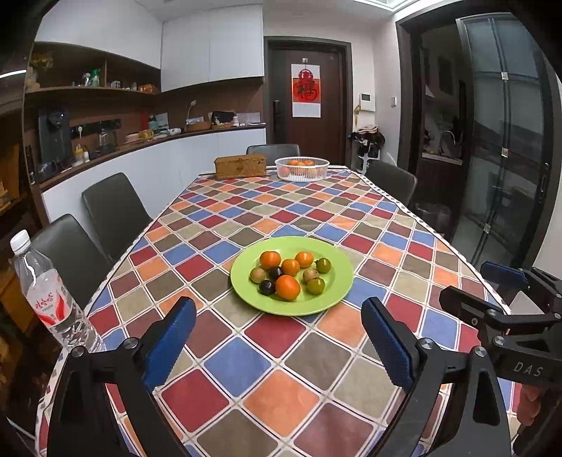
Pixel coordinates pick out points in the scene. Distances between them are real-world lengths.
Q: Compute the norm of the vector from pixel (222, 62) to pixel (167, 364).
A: 2.21m
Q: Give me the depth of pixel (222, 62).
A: 1.44m
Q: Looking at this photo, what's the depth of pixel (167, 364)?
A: 0.07m
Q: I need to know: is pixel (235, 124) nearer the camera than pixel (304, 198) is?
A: no
